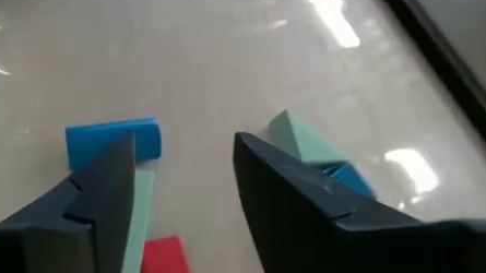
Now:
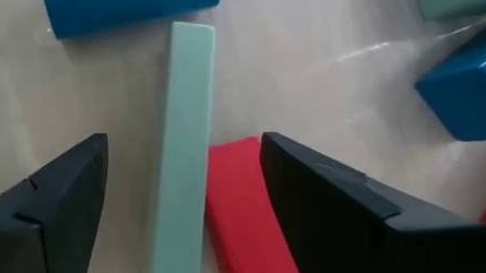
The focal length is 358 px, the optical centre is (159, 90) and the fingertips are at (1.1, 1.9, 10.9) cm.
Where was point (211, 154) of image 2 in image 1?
[146, 246]
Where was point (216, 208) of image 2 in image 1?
out of view
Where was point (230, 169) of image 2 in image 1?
[157, 255]
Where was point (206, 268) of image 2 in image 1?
out of view
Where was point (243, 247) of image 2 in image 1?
out of view
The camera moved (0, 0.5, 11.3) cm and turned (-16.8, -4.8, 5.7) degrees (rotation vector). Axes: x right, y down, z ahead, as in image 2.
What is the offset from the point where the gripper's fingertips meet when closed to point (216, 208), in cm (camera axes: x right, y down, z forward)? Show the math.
In image 1: out of view, so can't triangulate
Depth ~ 12.0 cm
Right of the camera = (x - centre x) * depth / focal length = (216 - 159) * 12.0 / 358 = 1.9 cm
Down from the camera = (y - centre y) * depth / focal length = (208 - 90) * 12.0 / 358 = 4.0 cm
From the fingertips = (right, down, depth) - fingertips = (1.9, 4.0, 12.0) - (1.1, 1.9, 10.9) = (0.8, 2.1, 1.1) cm
If I closed now, would that point be between the fingertips? no
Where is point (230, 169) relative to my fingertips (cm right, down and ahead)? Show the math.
In image 1: (157, 255)
Lens distortion: small
Without the rotation = (157, 255) rotated by (16.8, 4.8, -5.7) degrees = (196, 139)
Parallax in x = 196 - 230 = -34 px
Pixels from centre = 196 - 159 = 37 px
Depth = (focal length * move right - pixels from centre * move ahead) / parallax = (358 * 0 - 37 * 11.3) / (-34) = (0 - 418.1) / (-34) = -418.1 / (-34) = 12.3 cm
Right of the camera = (x - centre x) * depth / focal length = (230 - 159) * 12.3 / 358 = 2.4 cm
Down from the camera = (y - centre y) * depth / focal length = (169 - 90) * 12.3 / 358 = 2.7 cm
From the fingertips = (right, down, depth) - fingertips = (2.4, 2.7, 12.3) - (1.1, 1.9, 10.9) = (1.3, 0.8, 1.4) cm
If I closed now, would that point be between the fingertips? maybe
